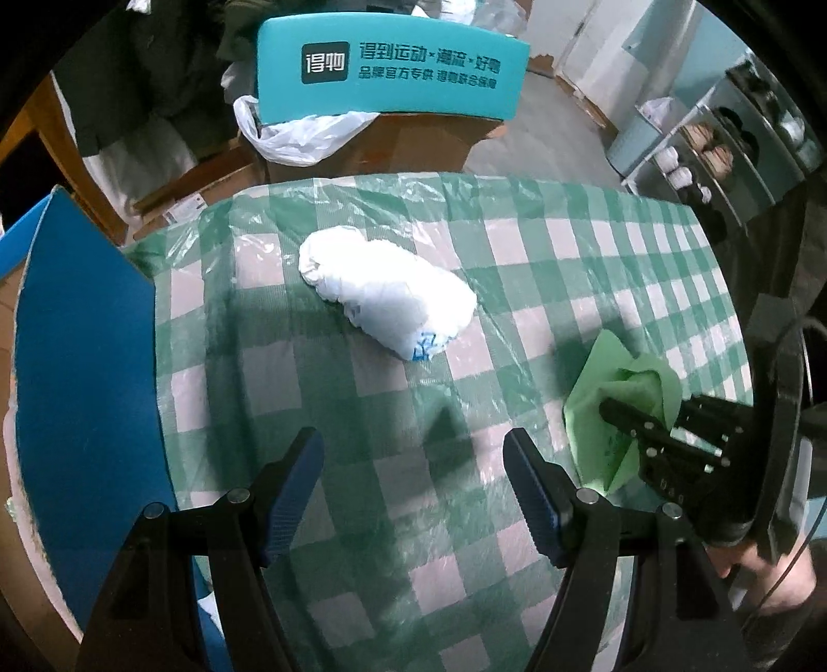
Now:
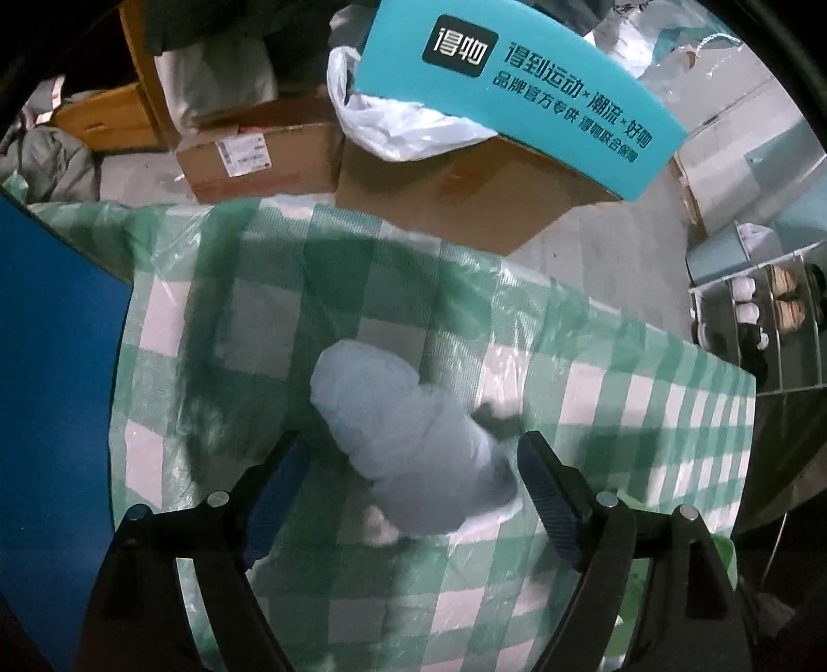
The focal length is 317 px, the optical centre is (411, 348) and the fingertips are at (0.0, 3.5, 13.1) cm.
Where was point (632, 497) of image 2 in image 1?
[608, 321]
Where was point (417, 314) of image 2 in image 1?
[355, 220]
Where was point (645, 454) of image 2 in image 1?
[598, 280]
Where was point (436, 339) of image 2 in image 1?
[374, 232]
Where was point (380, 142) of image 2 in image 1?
[296, 154]
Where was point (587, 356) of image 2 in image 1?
[495, 213]
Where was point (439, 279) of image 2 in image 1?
[361, 197]
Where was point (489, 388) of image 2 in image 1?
[426, 252]
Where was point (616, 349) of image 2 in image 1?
[517, 202]
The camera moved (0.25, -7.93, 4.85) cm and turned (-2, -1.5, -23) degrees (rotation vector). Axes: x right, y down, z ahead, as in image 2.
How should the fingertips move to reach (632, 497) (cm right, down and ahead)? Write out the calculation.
Match in image 1: (608, 321)
Lens distortion: too large to triangulate
Estimated depth ≈ 18.1 cm
Right of the camera ≈ 17.2 cm
Down from the camera ≈ 11.5 cm
Offset = (right, down, depth) − fingertips = (17.2, 11.5, 18.1) − (0.0, 3.5, 13.1) = (17.2, 8.0, 5.0) cm
Between the fingers? no
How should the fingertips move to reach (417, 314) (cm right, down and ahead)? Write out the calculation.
Match in image 1: (355, 220)
Lens distortion: too large to triangulate
Estimated depth ≈ 13.6 cm
Right of the camera = (x − centre x) × depth ÷ focal length = (417 − 411) × 13.6 ÷ 317 = 0.3 cm
Down from the camera = (y − centre y) × depth ÷ focal length = (314 − 348) × 13.6 ÷ 317 = -1.5 cm
Offset = (right, down, depth) − fingertips = (0.3, -1.5, 13.6) − (0.0, 3.5, 13.1) = (0.3, -5.0, 0.5) cm
Between the fingers? no
